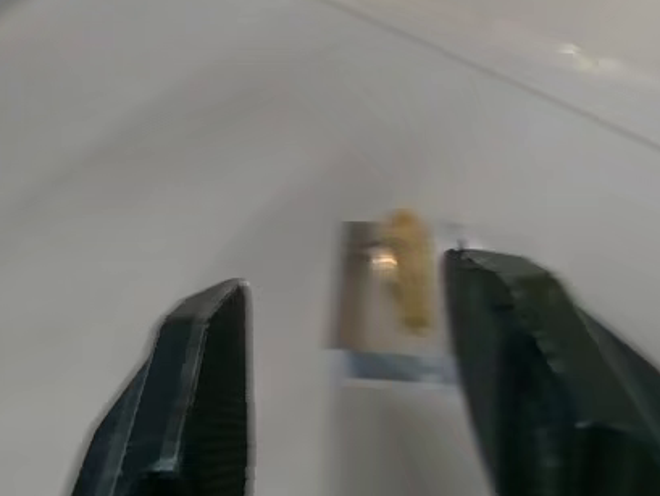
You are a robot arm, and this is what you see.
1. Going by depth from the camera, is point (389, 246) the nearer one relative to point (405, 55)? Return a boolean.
true
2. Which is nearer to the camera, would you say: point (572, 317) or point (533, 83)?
point (572, 317)
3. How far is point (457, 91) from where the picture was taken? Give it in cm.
approx. 18.8 cm
